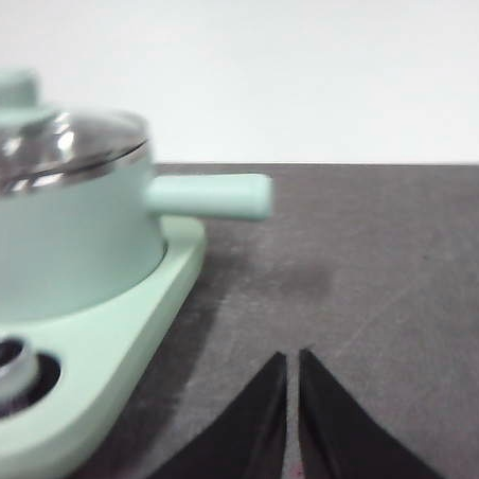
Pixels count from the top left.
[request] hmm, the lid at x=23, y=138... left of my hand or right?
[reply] left
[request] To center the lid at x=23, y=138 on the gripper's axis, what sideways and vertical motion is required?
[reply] left: 16.3 centimeters, then up: 3.1 centimeters
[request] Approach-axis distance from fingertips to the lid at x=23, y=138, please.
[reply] roughly 19.4 centimeters
